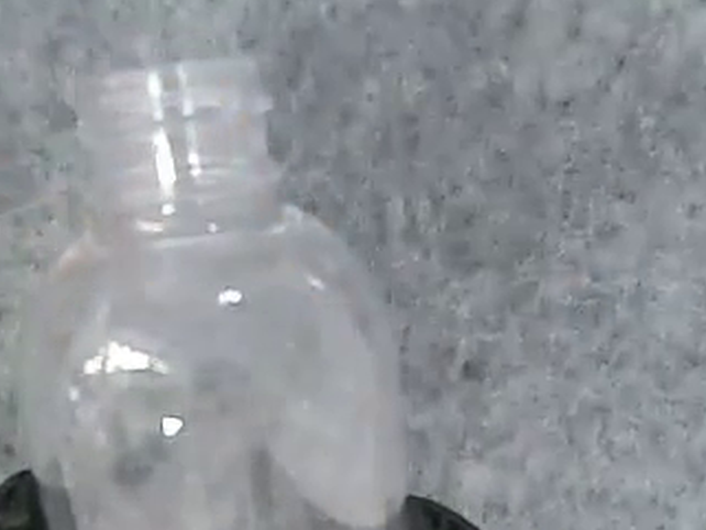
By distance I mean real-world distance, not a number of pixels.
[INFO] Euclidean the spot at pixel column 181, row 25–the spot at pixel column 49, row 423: 0.071 meters
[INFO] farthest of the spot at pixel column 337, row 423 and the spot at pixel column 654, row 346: the spot at pixel column 654, row 346
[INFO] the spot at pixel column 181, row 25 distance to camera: 0.172 meters
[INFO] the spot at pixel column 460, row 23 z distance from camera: 0.185 meters
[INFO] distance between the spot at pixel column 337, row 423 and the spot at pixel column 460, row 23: 0.076 meters
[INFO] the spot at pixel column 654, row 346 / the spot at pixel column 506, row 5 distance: 0.071 meters
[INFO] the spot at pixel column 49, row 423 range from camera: 0.157 meters
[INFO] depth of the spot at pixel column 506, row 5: 0.187 meters
